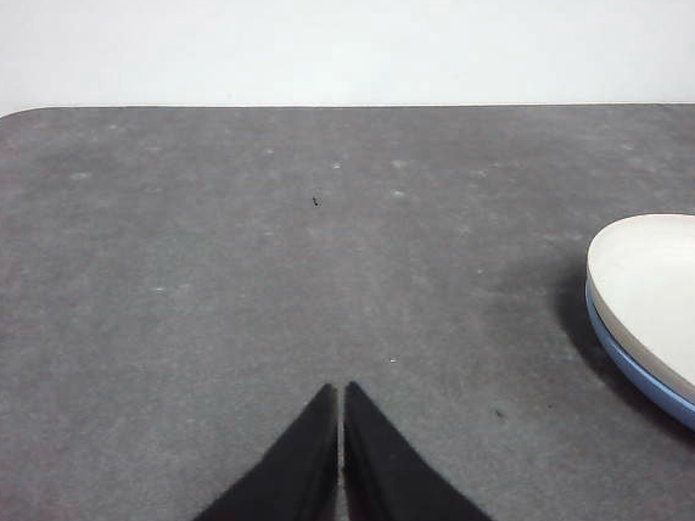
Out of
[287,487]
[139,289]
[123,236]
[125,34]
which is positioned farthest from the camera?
[125,34]

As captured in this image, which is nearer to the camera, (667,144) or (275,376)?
(275,376)

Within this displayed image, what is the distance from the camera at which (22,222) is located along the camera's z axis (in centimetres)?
43.7

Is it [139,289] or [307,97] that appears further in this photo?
[307,97]

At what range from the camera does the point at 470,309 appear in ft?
1.183

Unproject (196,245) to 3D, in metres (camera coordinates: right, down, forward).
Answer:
(-0.114, -0.011, 0.417)

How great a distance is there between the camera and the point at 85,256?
398 millimetres

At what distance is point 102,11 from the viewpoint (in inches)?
24.89

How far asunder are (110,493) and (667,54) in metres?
0.815

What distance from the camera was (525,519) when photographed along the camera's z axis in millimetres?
235

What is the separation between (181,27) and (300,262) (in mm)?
403

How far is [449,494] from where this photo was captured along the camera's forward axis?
0.078 m

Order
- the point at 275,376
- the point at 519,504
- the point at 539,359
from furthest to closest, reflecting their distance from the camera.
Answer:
the point at 539,359, the point at 275,376, the point at 519,504

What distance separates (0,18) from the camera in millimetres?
622

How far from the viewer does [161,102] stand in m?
0.694

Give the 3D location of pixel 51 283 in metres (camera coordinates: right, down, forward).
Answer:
(-0.198, 0.015, 0.369)

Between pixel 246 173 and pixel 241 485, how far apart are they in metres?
0.475

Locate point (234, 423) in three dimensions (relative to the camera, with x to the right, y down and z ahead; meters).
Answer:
(-0.056, 0.081, 0.273)

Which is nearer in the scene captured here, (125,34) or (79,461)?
(79,461)

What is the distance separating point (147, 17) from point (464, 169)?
0.404m

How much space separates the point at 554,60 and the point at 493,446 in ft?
1.995

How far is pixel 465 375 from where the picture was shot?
1.009 feet
